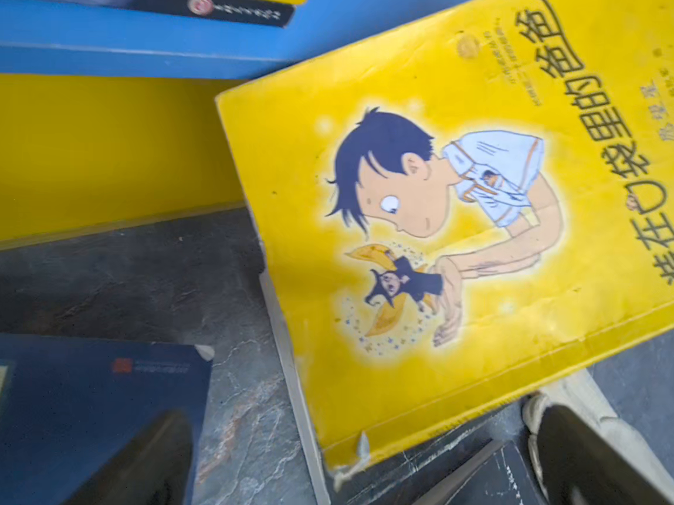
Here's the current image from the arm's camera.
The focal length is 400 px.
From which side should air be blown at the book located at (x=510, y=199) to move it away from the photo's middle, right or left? left
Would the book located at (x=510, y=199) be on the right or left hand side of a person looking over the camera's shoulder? right
